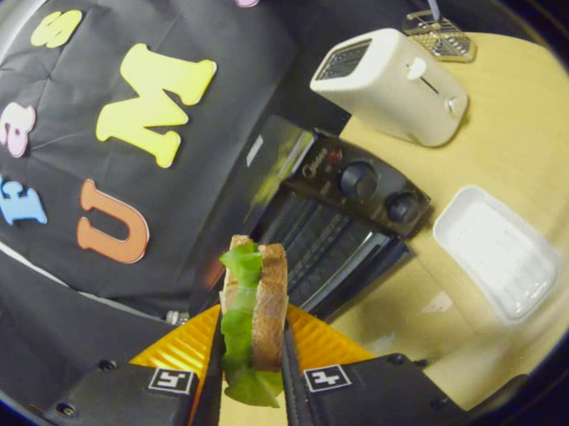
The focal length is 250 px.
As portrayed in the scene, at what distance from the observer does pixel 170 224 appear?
72.3 centimetres

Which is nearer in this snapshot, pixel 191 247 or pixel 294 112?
pixel 294 112

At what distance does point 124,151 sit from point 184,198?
0.26m

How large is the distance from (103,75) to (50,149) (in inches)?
14.35

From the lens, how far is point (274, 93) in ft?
1.83

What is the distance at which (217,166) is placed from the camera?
648 millimetres

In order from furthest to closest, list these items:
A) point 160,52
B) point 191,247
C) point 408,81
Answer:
point 191,247
point 160,52
point 408,81

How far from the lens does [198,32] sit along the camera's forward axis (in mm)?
435

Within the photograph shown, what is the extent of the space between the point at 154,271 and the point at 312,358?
919mm

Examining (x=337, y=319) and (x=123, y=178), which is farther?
(x=123, y=178)

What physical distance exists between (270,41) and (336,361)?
0.70 m

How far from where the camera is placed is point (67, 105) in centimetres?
45.2

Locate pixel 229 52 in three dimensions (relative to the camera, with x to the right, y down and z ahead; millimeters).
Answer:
(-119, -477, 483)

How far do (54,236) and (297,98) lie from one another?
3.619 ft

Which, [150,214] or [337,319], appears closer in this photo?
[337,319]

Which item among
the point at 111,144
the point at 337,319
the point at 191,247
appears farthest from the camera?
the point at 191,247

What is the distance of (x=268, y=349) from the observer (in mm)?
93

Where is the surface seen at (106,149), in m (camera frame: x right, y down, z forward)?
(-0.546, -0.233, 0.575)

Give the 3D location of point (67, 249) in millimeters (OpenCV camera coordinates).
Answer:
(-912, 187, 698)

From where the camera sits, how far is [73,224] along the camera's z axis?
658mm

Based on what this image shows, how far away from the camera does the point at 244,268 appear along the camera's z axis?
116 mm

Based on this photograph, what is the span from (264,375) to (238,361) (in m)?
0.01

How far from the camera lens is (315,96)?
57.0cm
